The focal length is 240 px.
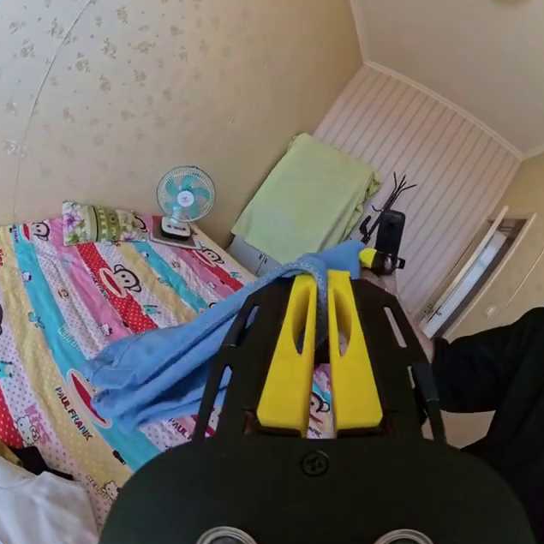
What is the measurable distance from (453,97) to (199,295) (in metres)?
3.04

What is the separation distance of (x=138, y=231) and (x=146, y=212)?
0.26 m

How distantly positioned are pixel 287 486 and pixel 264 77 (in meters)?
2.00

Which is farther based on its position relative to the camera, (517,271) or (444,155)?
(444,155)

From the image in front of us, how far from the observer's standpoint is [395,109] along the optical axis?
6.998 feet

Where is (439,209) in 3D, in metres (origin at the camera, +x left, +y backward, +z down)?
(-1.765, -2.108, -0.698)

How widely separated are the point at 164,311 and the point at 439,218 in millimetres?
2612

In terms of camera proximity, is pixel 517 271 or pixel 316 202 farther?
pixel 316 202

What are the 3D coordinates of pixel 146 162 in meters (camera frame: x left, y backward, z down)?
(0.752, -1.244, -0.616)

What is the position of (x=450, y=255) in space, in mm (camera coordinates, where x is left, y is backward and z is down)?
(-1900, -2117, -190)

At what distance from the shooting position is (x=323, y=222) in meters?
2.15

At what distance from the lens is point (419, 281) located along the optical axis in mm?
2255

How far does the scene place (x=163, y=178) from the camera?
4.156 ft

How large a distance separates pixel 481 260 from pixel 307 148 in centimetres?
207.9

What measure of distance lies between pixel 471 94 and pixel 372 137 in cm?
120.4

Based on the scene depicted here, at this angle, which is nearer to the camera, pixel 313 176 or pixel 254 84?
pixel 254 84

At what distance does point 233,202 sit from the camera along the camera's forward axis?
2245 millimetres

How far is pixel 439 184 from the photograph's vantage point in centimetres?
208.3

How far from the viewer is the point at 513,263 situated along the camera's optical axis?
1.17 m

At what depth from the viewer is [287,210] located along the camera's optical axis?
2.25 m

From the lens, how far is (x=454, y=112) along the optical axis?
1861 mm
